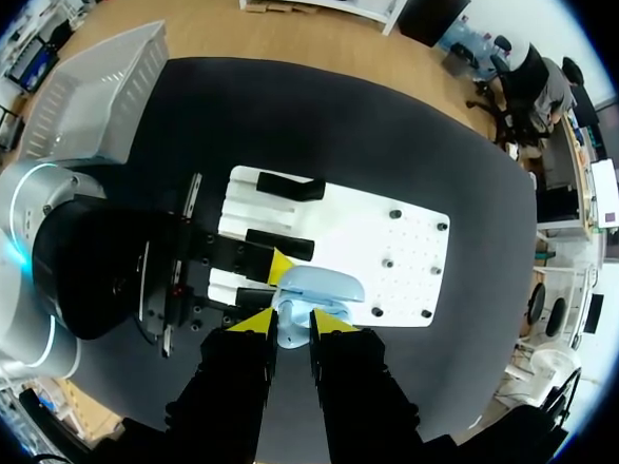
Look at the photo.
So how far away from us is the lid at pixel x=326, y=283 in this picture, in cm?
11.5
Which of the earbud at pixel x=291, y=328 or pixel x=169, y=117 is the shorter distance from the camera?
earbud at pixel x=291, y=328
Which lies at a shorter distance from the camera: pixel x=343, y=184 or pixel x=175, y=278?
pixel x=175, y=278
